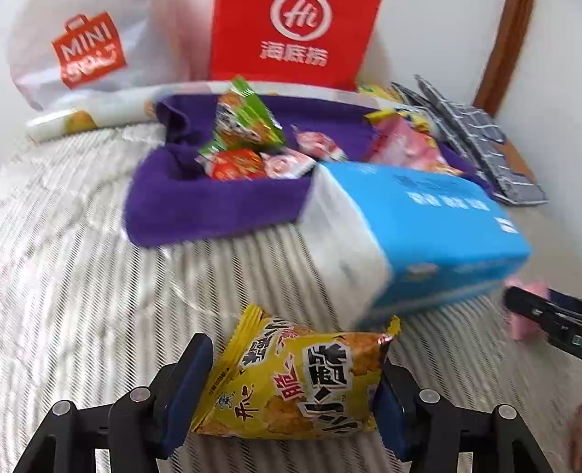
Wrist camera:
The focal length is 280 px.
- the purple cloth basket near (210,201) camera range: 16 cm.
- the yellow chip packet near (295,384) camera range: 9 cm.
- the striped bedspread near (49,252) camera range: 14 cm.
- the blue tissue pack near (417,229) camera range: 13 cm.
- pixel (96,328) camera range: 12 cm.
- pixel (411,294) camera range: 13 cm.
